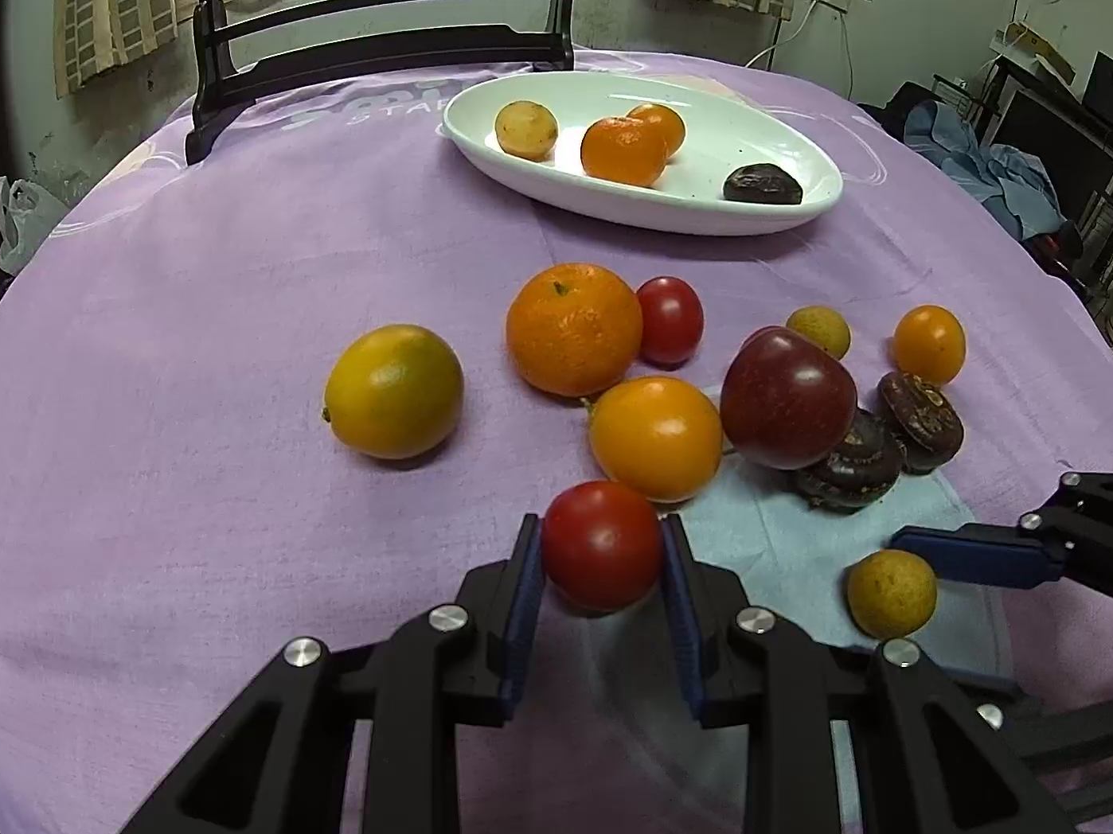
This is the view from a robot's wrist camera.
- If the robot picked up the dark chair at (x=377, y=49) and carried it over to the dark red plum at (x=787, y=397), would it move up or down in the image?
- down
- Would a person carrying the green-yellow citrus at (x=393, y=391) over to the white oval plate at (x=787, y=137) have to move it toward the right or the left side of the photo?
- right
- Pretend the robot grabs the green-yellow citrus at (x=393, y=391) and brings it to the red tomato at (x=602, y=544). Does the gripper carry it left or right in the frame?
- right
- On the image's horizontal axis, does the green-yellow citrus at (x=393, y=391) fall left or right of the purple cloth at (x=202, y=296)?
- right
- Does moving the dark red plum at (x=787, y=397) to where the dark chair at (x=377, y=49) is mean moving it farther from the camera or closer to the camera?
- farther
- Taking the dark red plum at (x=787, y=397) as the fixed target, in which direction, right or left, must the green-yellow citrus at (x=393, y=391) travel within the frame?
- right
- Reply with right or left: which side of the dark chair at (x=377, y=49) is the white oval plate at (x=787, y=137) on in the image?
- right
